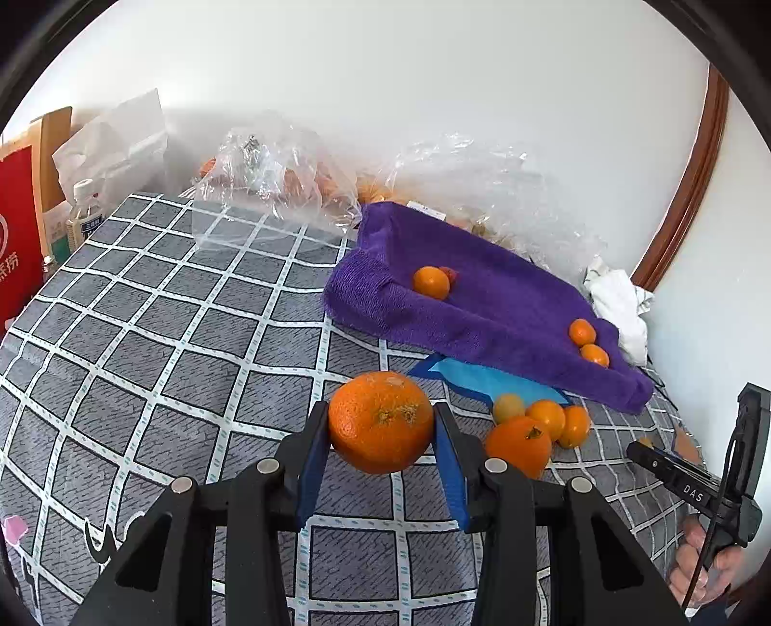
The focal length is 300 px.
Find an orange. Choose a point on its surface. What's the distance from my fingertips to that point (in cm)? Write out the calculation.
Where the fingertips would meet: pixel (380, 411), depth: about 13.1 cm
Orange: pixel (381, 416), depth: about 10.1 cm
Ahead = object depth - fingertip depth = 10.1 - 13.1 = -3.0 cm
Right of the fingertips: about 0.0 cm
Down from the fingertips: about -0.6 cm
Straight-line distance = sqrt(ahead^2 + right^2 + down^2) = sqrt((-3.0)^2 + 0.0^2 + (-0.6)^2) = 3.1 cm
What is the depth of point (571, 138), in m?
0.379
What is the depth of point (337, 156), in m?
0.417
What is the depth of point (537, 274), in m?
0.388
